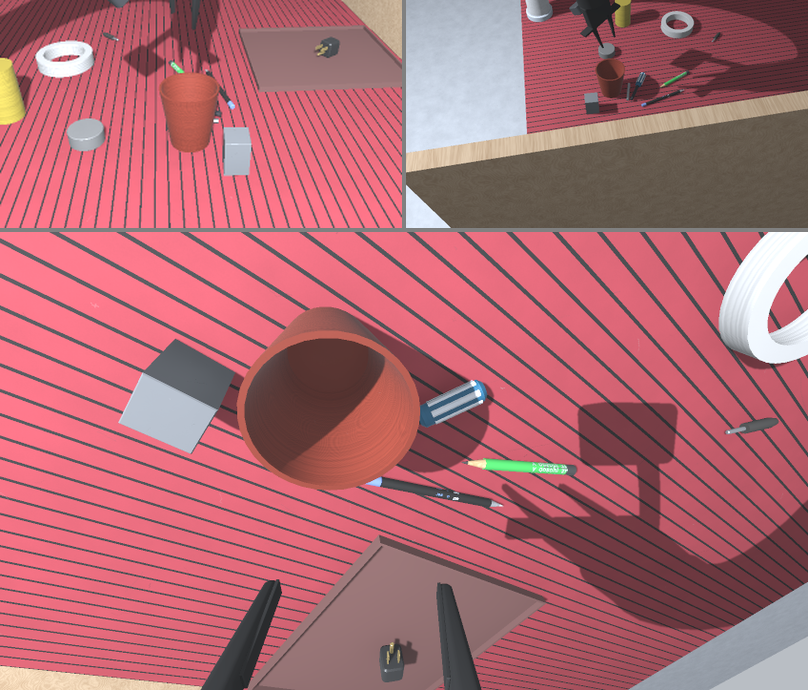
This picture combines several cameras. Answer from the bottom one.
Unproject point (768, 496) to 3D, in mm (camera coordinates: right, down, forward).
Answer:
(422, 41, 432)

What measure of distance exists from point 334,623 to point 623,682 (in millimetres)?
613

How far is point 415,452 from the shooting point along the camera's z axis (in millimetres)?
302

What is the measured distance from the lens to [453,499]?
0.329 m

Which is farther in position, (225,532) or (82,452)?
(225,532)

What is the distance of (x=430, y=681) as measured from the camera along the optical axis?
53.9 cm

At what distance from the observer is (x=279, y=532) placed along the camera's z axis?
0.324 metres

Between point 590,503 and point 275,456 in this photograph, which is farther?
point 590,503

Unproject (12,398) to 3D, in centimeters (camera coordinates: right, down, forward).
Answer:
(-23.5, -3.7, 22.4)

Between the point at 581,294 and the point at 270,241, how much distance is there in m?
0.198

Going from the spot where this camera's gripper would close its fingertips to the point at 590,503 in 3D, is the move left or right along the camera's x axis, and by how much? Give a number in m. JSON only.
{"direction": "right", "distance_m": 0.201}

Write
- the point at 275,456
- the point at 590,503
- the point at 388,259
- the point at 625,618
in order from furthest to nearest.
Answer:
the point at 625,618 > the point at 590,503 > the point at 388,259 > the point at 275,456

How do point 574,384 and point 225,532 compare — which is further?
point 225,532

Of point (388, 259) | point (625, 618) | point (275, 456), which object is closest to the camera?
point (275, 456)

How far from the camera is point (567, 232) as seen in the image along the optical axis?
0.228m

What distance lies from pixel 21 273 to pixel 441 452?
269 millimetres

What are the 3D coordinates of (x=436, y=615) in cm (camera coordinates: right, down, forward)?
(3.9, 18.2, 44.1)

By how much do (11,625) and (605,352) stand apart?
55.1 cm

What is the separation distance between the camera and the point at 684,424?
0.340 m

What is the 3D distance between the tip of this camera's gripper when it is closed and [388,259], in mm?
194

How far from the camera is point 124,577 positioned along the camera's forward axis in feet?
1.057

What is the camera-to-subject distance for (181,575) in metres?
0.332

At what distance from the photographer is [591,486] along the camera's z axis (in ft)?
1.198

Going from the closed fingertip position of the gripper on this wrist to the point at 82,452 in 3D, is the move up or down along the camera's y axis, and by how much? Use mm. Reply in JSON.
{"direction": "up", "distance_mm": 38}

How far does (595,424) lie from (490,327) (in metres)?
0.138

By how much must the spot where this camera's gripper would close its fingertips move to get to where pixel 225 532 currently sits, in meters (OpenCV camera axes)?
(-0.138, 0.028, 0.220)

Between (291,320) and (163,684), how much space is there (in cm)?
52.2
